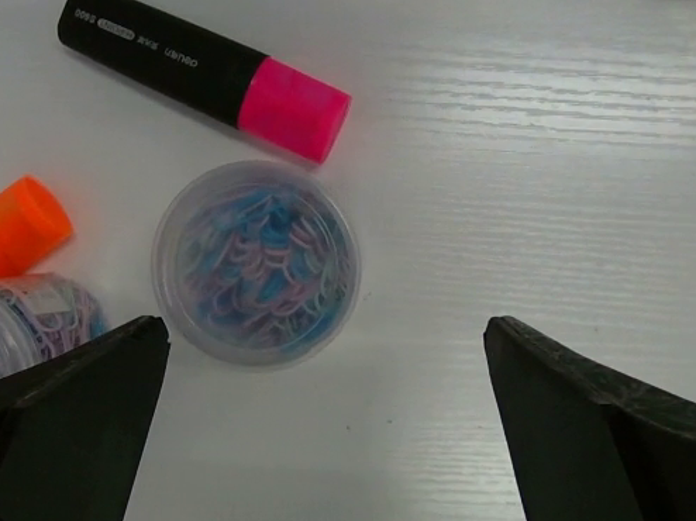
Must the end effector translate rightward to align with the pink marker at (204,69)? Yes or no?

No.

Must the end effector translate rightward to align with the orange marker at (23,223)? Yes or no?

No.

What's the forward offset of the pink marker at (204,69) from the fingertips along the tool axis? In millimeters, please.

Roughly 87 mm ahead of the tips.

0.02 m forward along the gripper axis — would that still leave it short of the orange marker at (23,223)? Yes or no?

Yes.

